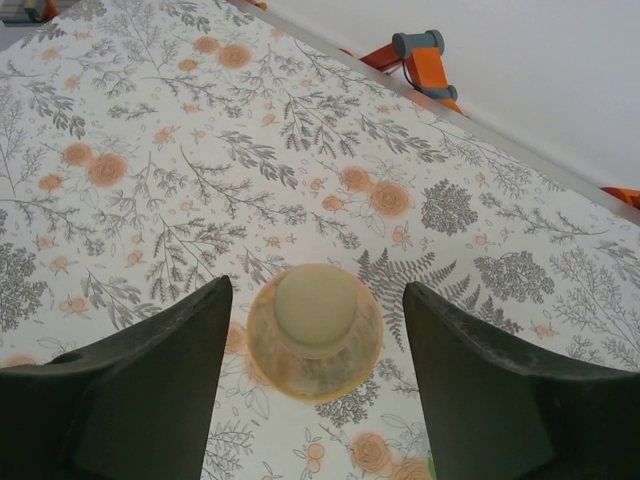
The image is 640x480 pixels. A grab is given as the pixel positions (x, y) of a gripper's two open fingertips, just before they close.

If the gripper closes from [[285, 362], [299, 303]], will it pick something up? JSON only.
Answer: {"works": false, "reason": "too_narrow"}

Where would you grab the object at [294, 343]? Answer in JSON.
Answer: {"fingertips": [[243, 404], [393, 273]]}

